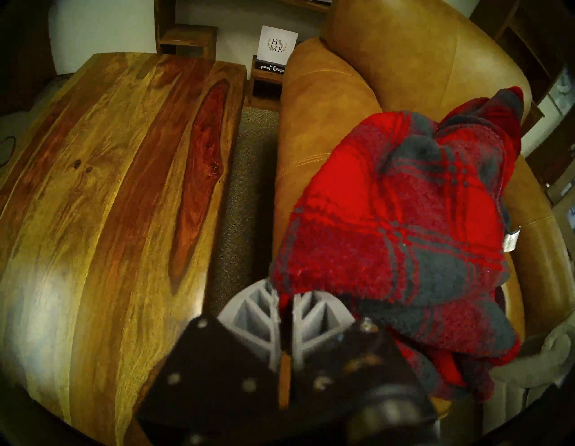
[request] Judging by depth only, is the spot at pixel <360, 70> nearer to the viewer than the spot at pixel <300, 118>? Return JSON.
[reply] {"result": false}
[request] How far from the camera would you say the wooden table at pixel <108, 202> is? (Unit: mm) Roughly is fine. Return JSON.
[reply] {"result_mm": 395}
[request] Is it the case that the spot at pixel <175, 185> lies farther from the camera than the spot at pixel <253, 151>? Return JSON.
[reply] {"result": false}
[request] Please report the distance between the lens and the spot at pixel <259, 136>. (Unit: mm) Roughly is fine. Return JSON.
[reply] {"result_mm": 1307}
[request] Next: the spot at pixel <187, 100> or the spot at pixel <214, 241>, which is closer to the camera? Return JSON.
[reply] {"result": "spot at pixel <214, 241>"}
